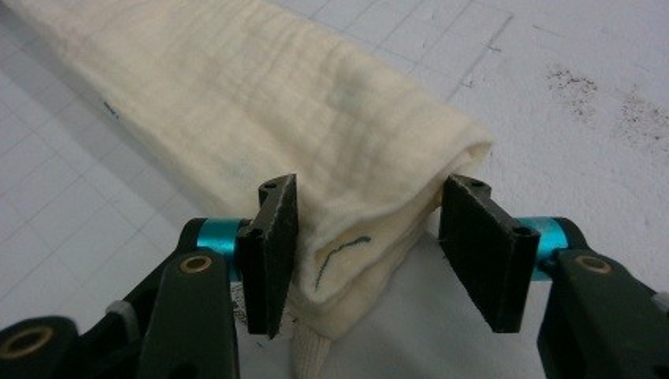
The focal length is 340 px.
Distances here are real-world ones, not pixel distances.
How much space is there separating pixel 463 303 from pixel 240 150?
0.258ft

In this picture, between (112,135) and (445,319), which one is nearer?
(445,319)

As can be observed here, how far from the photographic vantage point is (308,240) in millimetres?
86

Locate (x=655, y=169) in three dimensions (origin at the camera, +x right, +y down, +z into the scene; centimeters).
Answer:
(10.5, -0.6, 11.1)

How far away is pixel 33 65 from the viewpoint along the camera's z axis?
168 mm

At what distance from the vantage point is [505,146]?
0.396 ft

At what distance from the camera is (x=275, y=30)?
12.0 centimetres

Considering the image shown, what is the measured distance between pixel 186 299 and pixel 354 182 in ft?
0.162

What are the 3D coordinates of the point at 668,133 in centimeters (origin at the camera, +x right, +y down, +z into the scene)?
(11.4, -1.9, 11.7)

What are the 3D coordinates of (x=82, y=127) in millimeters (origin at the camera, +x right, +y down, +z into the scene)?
(-107, -26, 145)

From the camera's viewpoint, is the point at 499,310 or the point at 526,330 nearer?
the point at 499,310

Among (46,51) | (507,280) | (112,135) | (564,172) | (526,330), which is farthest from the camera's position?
(46,51)

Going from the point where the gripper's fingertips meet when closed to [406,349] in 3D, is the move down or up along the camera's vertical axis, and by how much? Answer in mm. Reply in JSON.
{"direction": "down", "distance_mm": 38}

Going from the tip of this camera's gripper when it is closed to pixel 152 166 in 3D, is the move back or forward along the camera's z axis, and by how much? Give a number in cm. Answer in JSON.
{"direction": "forward", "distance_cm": 1.9}

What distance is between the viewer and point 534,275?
0.234 feet

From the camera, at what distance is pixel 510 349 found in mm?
92

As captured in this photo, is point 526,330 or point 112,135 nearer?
point 526,330

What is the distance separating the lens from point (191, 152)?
0.104m

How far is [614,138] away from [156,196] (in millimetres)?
164

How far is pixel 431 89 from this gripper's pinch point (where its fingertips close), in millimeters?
60

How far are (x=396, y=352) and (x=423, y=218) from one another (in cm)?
3.8

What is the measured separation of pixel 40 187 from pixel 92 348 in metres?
0.114

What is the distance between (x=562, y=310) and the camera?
61 millimetres

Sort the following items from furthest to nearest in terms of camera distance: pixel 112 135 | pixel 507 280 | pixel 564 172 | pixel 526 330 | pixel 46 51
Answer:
1. pixel 46 51
2. pixel 112 135
3. pixel 564 172
4. pixel 526 330
5. pixel 507 280

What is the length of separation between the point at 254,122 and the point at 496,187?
81 millimetres

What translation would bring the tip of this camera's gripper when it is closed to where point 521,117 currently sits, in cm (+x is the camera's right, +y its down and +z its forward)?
(6.0, -3.3, 1.3)

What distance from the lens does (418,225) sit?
0.312 feet
